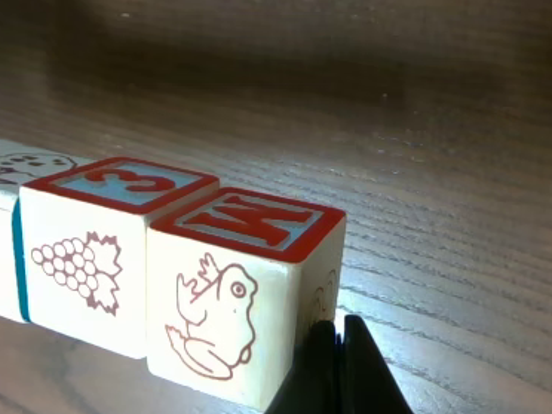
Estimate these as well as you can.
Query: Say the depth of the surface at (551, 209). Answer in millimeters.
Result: 152 millimeters.
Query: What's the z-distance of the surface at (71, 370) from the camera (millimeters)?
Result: 227 millimeters.
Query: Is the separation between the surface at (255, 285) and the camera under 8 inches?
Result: Yes.
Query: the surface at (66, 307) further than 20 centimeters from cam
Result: No.
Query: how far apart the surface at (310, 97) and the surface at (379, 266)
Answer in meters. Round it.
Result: 0.07 meters.
